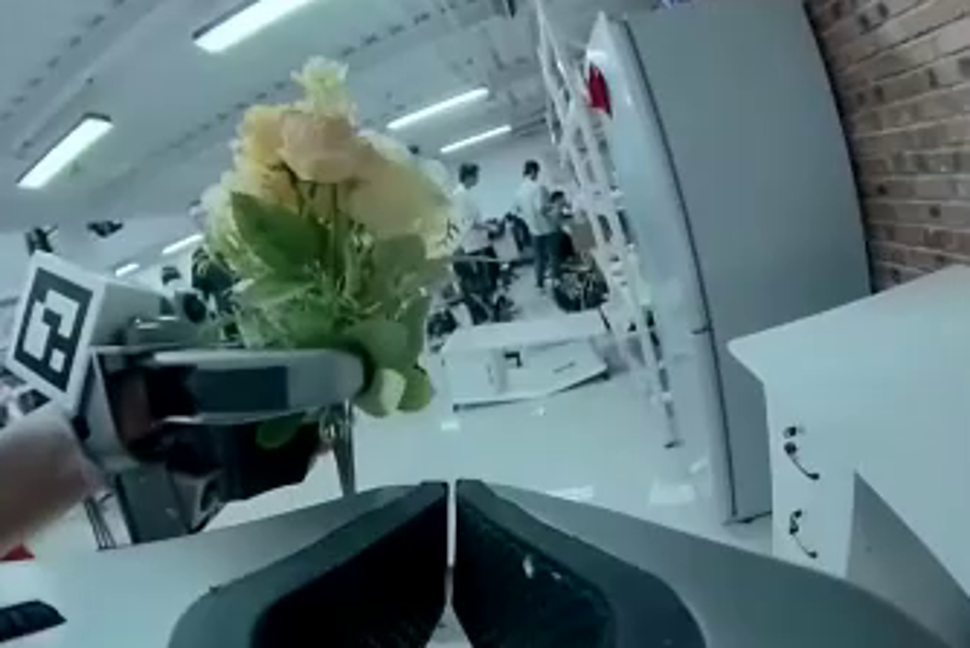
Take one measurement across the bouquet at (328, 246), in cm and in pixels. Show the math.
Real size ≈ 12.9 cm
Edges: (234, 142), (423, 352)
Size in pixels = √((423 - 234)² + (352 - 142)²) = 283 px
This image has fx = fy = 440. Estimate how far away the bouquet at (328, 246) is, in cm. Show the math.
Distance = focal length × real size / size in pixels = 440 × 12.9 / 283 = 20.1 cm
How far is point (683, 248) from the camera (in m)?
1.006
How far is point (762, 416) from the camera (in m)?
1.011
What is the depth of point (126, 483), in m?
0.174
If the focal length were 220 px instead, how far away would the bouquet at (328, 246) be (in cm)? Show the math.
Distance = focal length × real size / size in pixels = 220 × 12.9 / 283 = 10.0 cm
